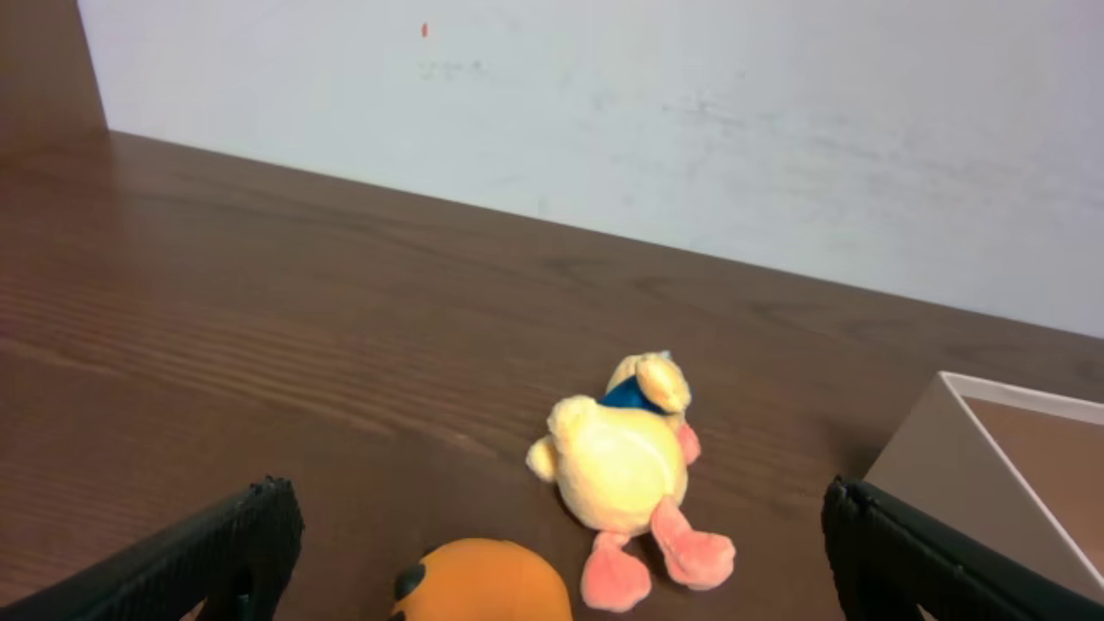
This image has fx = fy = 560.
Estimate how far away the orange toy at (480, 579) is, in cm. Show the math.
Physical size ≈ 6.0 cm
Endpoints: (397, 579), (561, 579)
Apparent size = 561 - 397 = 164 px
Depth = focal length * physical size / apparent size = 560 * 6.0 / 164 = 20.5 cm
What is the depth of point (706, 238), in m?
0.600
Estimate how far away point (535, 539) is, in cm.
28.1
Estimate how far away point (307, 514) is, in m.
0.268
